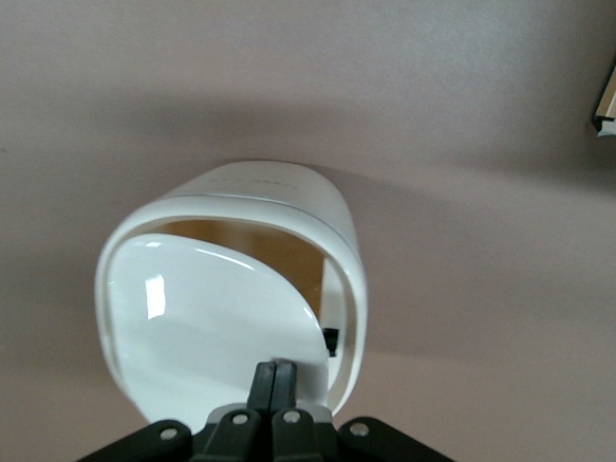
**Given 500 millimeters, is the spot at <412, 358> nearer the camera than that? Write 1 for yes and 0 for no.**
1

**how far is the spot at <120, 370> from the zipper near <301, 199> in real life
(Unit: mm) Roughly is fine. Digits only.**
Can't see any zipper.

